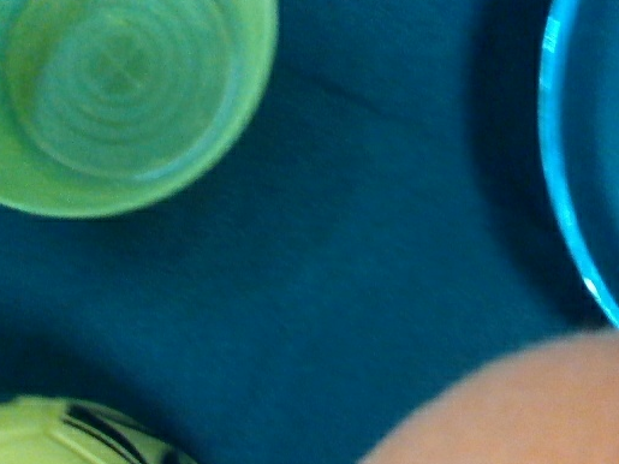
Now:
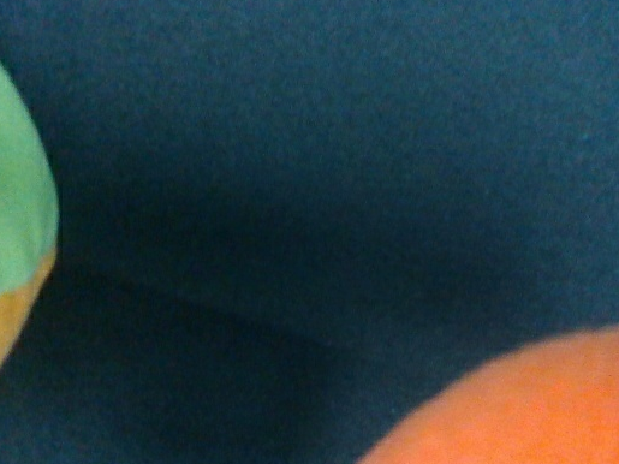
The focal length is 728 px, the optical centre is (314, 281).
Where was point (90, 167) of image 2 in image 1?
out of view
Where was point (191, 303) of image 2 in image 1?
out of view
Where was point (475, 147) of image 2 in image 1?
out of view
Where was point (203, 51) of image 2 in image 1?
out of view
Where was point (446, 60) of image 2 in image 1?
out of view
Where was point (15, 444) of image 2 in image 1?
out of view
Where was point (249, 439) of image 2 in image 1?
out of view
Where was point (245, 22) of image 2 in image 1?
out of view
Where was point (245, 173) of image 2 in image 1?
out of view
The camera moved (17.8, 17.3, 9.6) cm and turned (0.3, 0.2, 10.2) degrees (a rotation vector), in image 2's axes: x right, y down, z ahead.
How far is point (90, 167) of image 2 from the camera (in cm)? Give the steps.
Match in image 1: out of view, so can't triangulate
Estimated depth ≈ 16.9 cm
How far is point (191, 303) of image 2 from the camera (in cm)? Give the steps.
Match in image 1: out of view, so can't triangulate
Estimated depth ≈ 16.8 cm
